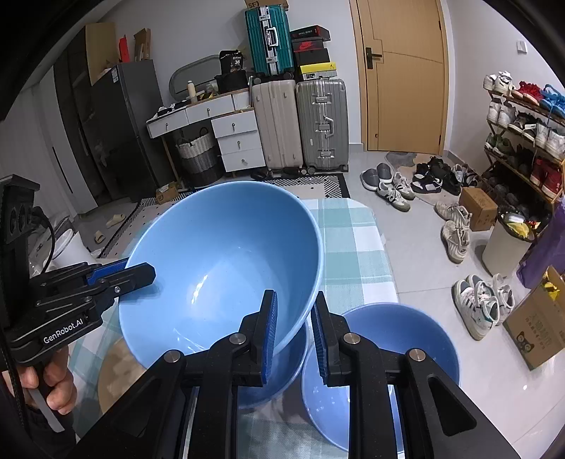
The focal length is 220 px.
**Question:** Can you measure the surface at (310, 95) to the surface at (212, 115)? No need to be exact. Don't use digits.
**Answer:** Eighty-four centimetres

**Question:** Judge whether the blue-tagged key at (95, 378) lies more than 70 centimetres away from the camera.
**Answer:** Not in this picture

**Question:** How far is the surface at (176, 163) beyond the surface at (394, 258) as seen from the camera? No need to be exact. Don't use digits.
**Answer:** Ninety-one centimetres

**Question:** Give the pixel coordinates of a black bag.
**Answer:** (233, 63)

